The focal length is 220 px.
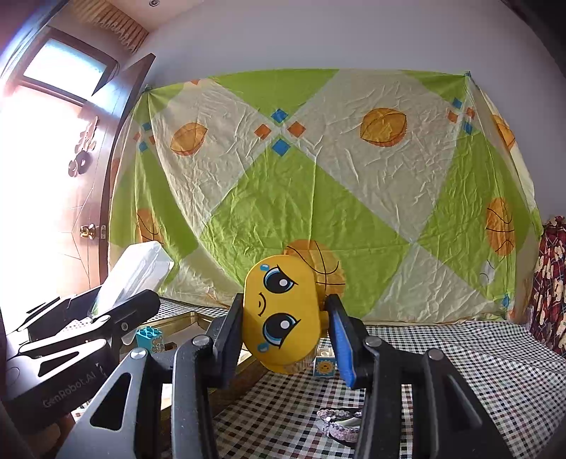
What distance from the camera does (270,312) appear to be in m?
0.101

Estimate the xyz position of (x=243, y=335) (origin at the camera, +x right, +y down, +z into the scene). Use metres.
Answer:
(-0.020, 0.044, 0.097)

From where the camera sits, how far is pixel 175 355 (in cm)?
6.5

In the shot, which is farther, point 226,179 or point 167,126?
point 167,126

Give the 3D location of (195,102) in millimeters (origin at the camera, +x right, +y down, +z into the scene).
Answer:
(-302, -474, 571)

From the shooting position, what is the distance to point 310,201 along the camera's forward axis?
49.4 centimetres

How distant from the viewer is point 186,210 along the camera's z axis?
571mm

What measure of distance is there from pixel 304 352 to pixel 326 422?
15.7 cm

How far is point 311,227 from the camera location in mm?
492

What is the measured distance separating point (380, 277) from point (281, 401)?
1.132 ft

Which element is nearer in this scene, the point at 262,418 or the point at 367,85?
the point at 262,418

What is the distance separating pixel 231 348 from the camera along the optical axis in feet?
0.266

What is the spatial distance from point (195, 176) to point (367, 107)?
1.672 ft

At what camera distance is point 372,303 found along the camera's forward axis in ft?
1.516

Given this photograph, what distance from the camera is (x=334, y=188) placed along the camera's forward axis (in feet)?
1.585

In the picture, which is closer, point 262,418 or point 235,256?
point 262,418

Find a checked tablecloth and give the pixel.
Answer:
[460,357]

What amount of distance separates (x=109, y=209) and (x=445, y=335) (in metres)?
1.148
